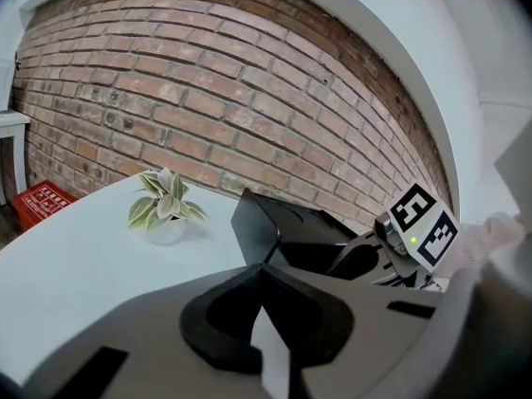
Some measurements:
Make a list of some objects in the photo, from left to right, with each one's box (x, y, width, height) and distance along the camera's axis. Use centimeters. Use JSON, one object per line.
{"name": "green potted plant", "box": [128, 168, 79, 77], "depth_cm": 12.6}
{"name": "black box", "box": [231, 189, 127, 85], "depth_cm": 17.4}

